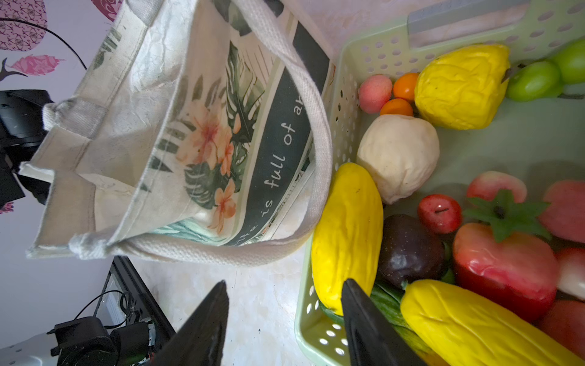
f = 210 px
Is it wrong to say the long yellow fruit at pixel (348, 230) isn't to the left of the yellow ridged fruit at pixel (460, 90)?
[1] no
[2] yes
Answer: [2]
If a box is put right beside the yellow ridged fruit at pixel (460, 90) on its left-hand side in the picture, is it horizontally closer to the long yellow fruit at pixel (348, 230) than the yellow ridged fruit at pixel (460, 90) is?
[1] yes
[2] no
Answer: [1]
Cropping away the upper part of the picture bit by bit, which of the long yellow fruit at pixel (348, 230) or the yellow ridged fruit at pixel (460, 90) is the last to remain?
[1] the long yellow fruit
[2] the yellow ridged fruit
Answer: [1]
